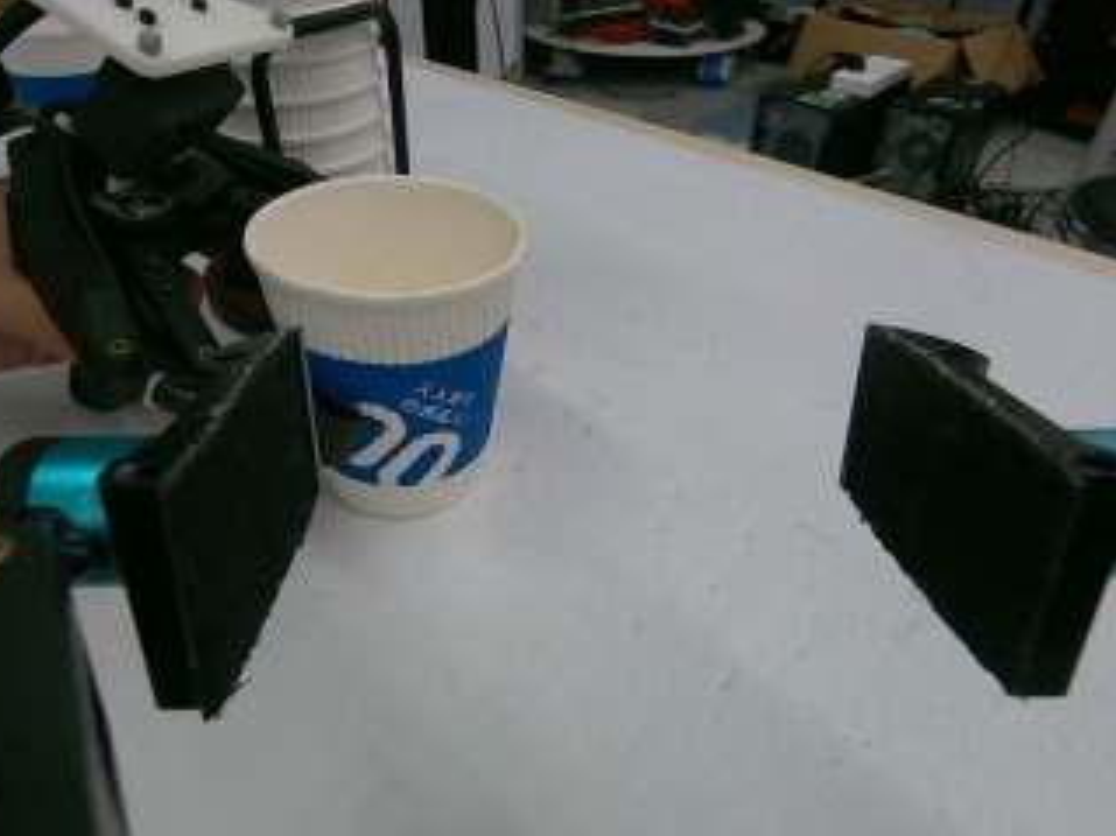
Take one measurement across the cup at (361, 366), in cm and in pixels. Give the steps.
True size ~ 10.5 cm
Edge pixels: (339, 497), (394, 176)
Size in pixels = sqrt((394 - 339)**2 + (497 - 176)**2) = 326 px
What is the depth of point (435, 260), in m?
0.251
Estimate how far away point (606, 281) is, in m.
0.376
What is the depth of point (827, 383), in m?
0.311
